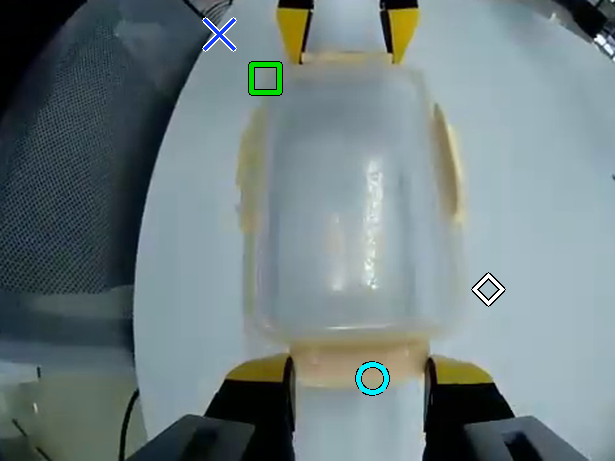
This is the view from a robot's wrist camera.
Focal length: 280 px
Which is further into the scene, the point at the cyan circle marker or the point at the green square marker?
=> Of the point at the cyan circle marker and the point at the green square marker, the camera is farther from the point at the green square marker.
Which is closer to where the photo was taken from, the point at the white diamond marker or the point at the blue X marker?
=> Between the point at the white diamond marker and the point at the blue X marker, the one more in the foreground is the point at the white diamond marker.
